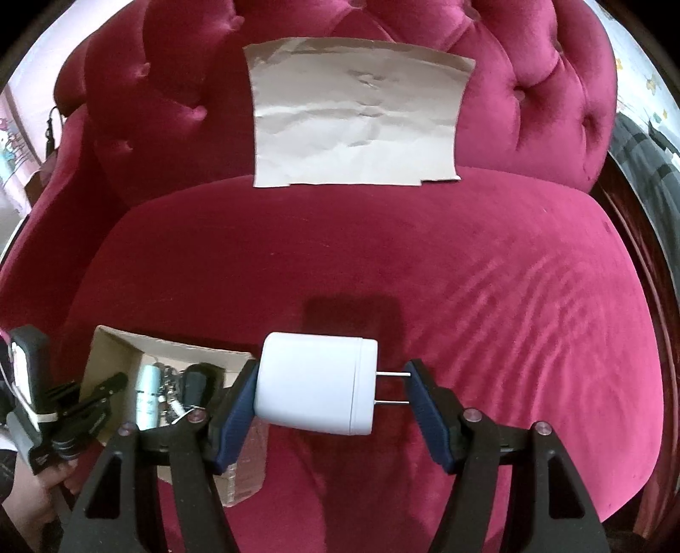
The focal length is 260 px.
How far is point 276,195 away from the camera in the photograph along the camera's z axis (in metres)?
0.354

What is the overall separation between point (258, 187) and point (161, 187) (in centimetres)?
24.8

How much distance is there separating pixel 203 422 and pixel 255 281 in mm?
232

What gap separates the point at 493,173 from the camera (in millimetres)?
348

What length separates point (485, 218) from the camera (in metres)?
0.298

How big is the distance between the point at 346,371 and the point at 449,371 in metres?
0.164

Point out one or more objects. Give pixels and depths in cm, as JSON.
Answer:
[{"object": "white plug adapter", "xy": [317, 389], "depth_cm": 9.9}, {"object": "red velvet sofa seat", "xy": [383, 255], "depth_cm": 28.6}]

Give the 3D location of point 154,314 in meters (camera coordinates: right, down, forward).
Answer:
(-0.237, 0.026, 0.281)

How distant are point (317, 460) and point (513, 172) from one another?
51.9 cm

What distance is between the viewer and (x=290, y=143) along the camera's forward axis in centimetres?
34.0

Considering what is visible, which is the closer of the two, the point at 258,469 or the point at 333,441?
the point at 258,469

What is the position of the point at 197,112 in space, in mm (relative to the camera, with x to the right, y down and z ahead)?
(-235, -308, 314)

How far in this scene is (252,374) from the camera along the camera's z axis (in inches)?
3.88

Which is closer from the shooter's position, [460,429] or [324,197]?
[460,429]

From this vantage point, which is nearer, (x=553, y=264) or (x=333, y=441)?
(x=333, y=441)

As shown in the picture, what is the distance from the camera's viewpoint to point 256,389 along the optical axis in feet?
0.331

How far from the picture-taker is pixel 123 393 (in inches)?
8.92

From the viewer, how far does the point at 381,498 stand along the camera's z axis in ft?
0.575
